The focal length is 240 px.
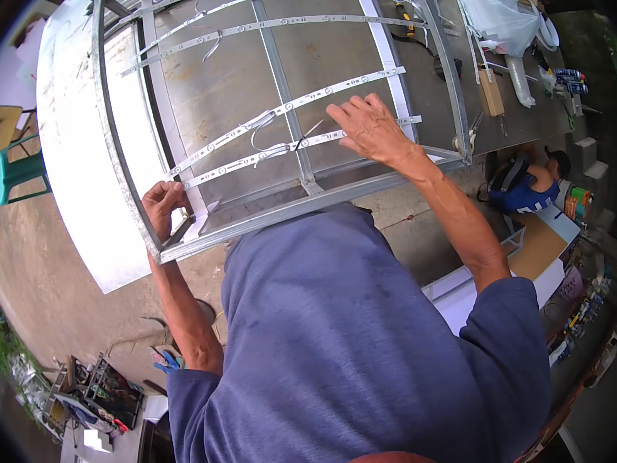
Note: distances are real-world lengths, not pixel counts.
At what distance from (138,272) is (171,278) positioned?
296 mm

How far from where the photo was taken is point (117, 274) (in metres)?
0.543

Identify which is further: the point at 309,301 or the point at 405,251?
the point at 405,251

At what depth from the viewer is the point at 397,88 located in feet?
1.275

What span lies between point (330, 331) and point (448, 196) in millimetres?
257

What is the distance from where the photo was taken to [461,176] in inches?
55.66

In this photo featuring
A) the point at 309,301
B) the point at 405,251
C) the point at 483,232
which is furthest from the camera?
the point at 405,251

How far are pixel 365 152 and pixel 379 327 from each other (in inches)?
10.24

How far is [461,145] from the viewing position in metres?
0.356

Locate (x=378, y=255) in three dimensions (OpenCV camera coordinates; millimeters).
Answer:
(95, 33, 313)

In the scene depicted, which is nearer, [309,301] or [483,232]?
[309,301]

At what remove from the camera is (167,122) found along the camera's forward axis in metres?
0.346

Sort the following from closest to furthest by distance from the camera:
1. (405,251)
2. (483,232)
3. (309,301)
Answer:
(309,301)
(483,232)
(405,251)

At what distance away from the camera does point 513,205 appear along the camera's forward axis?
1201 mm

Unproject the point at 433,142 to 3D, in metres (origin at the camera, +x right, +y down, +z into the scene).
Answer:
(0.315, -0.230, 0.514)

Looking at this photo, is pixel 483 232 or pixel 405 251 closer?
pixel 483 232

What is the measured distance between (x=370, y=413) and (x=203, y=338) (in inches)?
13.26

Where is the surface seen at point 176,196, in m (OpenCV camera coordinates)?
(-0.241, -0.066, 0.383)

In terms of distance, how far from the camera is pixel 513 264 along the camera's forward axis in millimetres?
1656

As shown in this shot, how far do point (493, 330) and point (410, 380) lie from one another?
0.117 metres

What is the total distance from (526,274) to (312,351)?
2725 mm

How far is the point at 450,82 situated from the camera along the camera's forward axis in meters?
0.305

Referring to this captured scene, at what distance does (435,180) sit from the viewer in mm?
309
